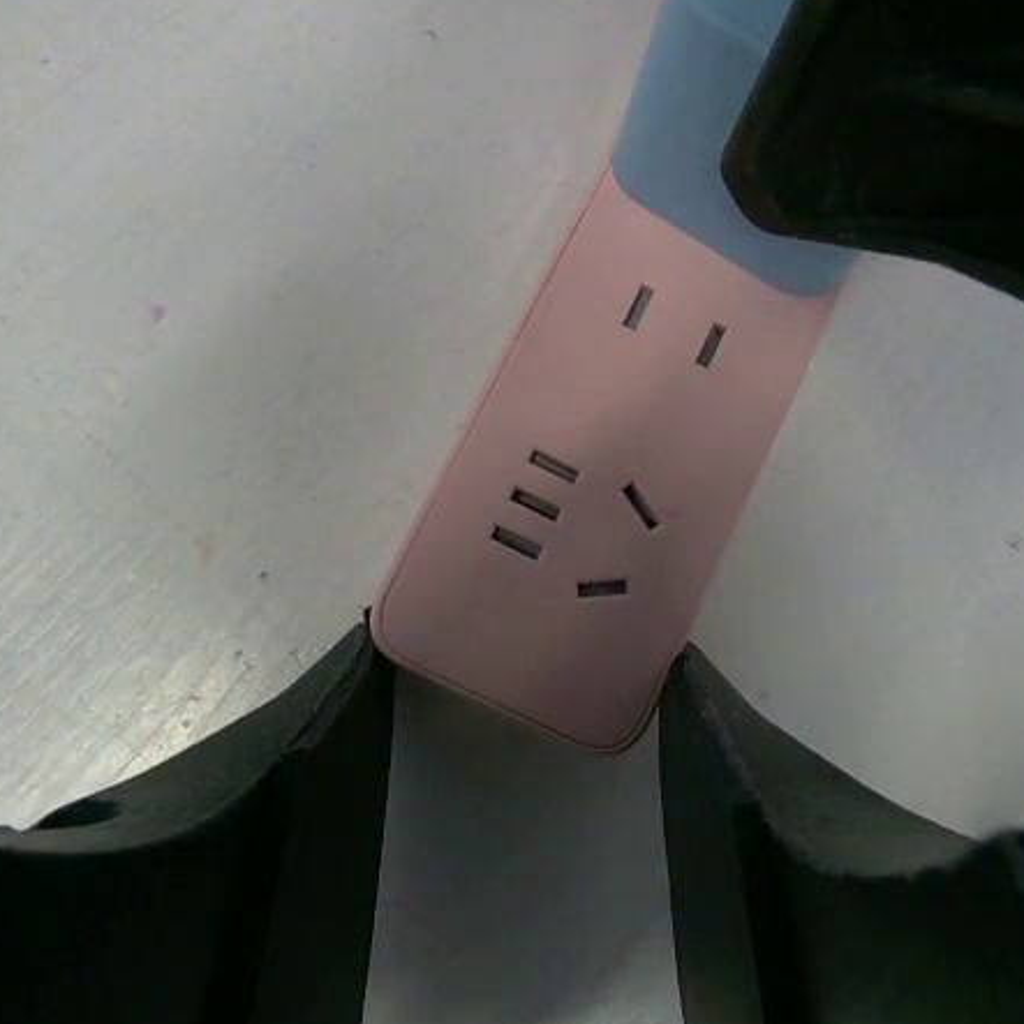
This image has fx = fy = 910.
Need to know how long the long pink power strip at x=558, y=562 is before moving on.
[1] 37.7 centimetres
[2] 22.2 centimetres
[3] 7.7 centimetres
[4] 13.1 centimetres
3
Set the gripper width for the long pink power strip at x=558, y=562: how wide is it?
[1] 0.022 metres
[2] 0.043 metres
2
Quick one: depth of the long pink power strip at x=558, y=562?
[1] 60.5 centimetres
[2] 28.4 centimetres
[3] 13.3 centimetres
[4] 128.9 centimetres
3
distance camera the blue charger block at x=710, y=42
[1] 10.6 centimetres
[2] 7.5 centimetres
1
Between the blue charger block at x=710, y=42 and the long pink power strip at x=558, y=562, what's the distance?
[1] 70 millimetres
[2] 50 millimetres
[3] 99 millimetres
1
